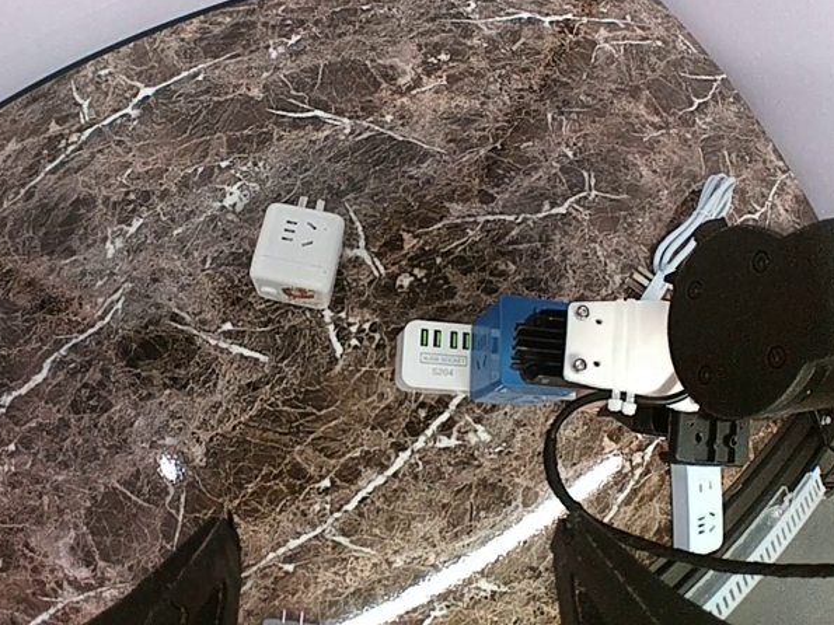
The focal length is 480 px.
[request] If this photo were mirrored left-to-right, would the blue cube socket appear on the left or right of the white cube adapter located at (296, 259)?
[reply] left
[request] With the photo rotated by one half turn, is the power strip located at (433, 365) to the left or right of the white cube adapter?
[reply] left
[request] Reading the picture as a north-up map, is the power strip further north than the white cube adapter?
[reply] no
